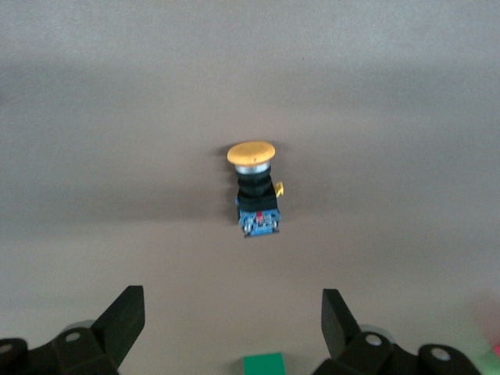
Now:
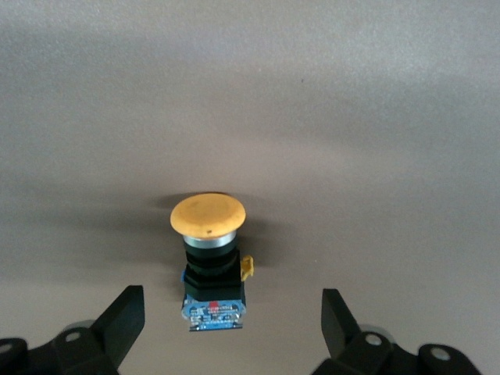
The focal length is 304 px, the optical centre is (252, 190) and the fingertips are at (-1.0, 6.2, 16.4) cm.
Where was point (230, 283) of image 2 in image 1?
[269, 197]
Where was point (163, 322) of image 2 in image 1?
[223, 241]
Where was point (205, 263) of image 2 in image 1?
[251, 184]
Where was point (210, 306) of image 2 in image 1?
[257, 216]
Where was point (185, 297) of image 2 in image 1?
[239, 212]
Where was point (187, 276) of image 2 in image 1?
[239, 197]
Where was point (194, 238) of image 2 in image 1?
[244, 167]
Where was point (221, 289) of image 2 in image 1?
[263, 202]
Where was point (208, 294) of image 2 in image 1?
[255, 206]
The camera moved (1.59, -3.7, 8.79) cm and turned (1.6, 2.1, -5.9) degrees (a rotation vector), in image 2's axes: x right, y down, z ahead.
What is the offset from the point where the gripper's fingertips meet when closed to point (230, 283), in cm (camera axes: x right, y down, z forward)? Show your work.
Match in image 1: (269, 197)
Lens distortion: small
Without the rotation = (269, 197) rotated by (-1.6, -2.1, 5.9) degrees = (257, 207)
Parallax in y = 207 − 283 = -76 px
Pixels from centre = 207 − 190 = 17 px
Depth = (focal length × move down − pixels from centre × move ahead) ÷ parallax = (304 × (-3.7) − 17 × 8.79) ÷ (-76) = (-1124.8 − 149.43) ÷ (-76) = -1274.23 ÷ (-76) = 16.8 cm
Right of the camera = (x − centre x) × depth ÷ focal length = (230 − 252) × 16.8 ÷ 304 = -1.2 cm
Down from the camera = (y − centre y) × depth ÷ focal length = (283 − 190) × 16.8 ÷ 304 = 5.1 cm
From the fingertips = (right, down, depth) − fingertips = (-1.2, 5.1, 16.8) − (-1.0, 6.2, 16.4) = (-0.2, -1.1, 0.4) cm
Is that point where the fingertips would close? maybe
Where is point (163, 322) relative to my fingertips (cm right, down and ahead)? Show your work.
Match in image 1: (223, 241)
Lens distortion: small
Without the rotation = (223, 241) rotated by (-1.6, -2.1, 5.9) degrees = (206, 246)
Parallax in y = 246 − 322 = -76 px
Pixels from centre = 246 − 190 = 56 px
Depth = (focal length × move down − pixels from centre × move ahead) ÷ parallax = (304 × (-3.7) − 56 × 8.79) ÷ (-76) = (-1124.8 − 492.24) ÷ (-76) = -1617.04 ÷ (-76) = 21.3 cm
Right of the camera = (x − centre x) × depth ÷ focal length = (163 − 252) × 21.3 ÷ 304 = -6.2 cm
Down from the camera = (y − centre y) × depth ÷ focal length = (322 − 190) × 21.3 ÷ 304 = 9.2 cm
From the fingertips = (right, down, depth) − fingertips = (-6.2, 9.2, 21.3) − (-1.0, 6.2, 16.4) = (-5.2, 3.0, 4.9) cm
Is that point where the fingertips would close? no
